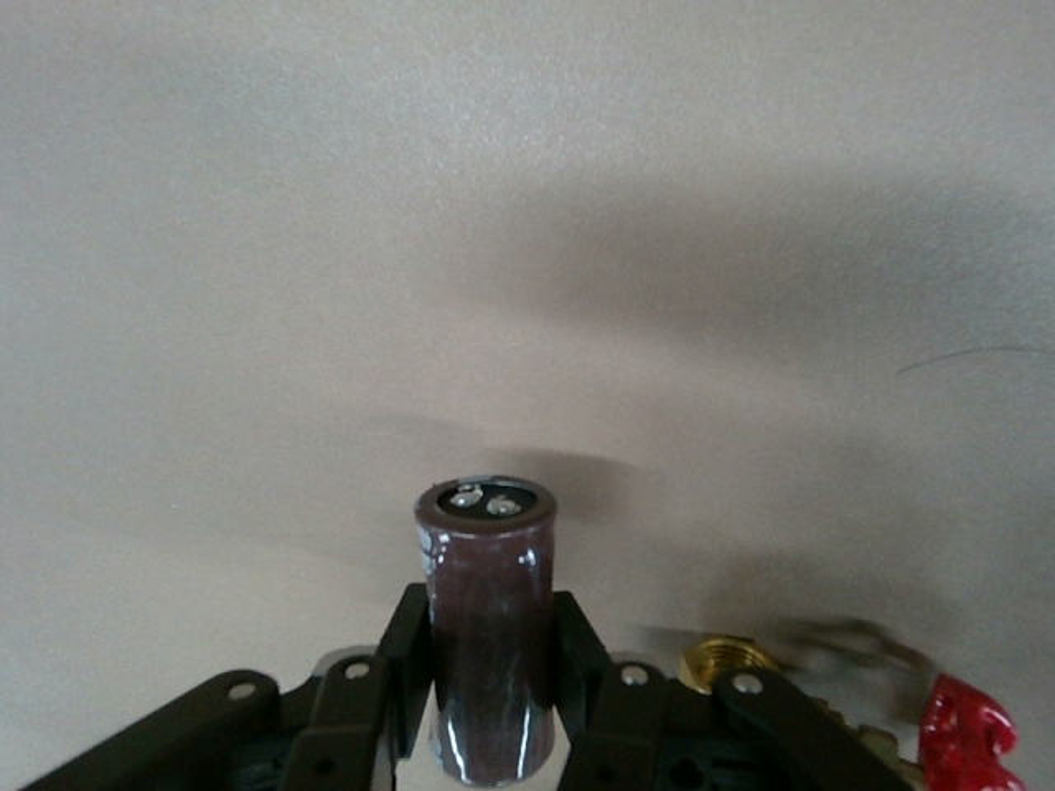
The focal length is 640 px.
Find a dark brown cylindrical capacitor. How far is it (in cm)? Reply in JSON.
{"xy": [485, 526], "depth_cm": 12.5}
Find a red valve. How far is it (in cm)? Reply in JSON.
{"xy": [965, 732], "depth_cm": 14.0}
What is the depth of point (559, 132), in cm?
14.7
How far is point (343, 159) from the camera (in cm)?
15.8
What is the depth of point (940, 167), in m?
0.135
